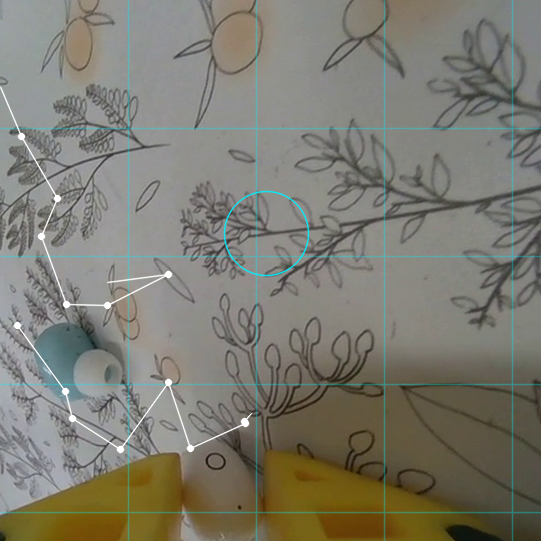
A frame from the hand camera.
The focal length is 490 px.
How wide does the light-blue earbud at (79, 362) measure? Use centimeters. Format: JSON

{"answer_cm": 1.6}

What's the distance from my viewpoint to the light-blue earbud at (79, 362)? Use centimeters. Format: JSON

{"answer_cm": 12.4}

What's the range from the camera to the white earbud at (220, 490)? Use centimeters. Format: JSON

{"answer_cm": 9.1}

